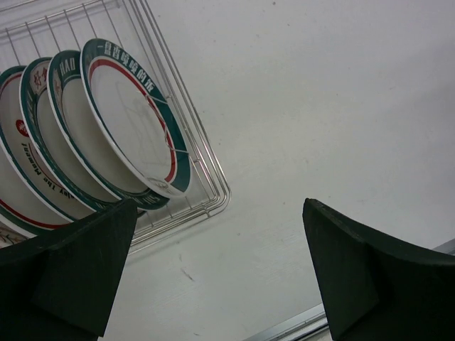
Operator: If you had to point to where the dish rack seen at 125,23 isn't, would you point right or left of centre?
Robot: right
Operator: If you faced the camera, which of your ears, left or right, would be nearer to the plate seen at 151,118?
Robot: right
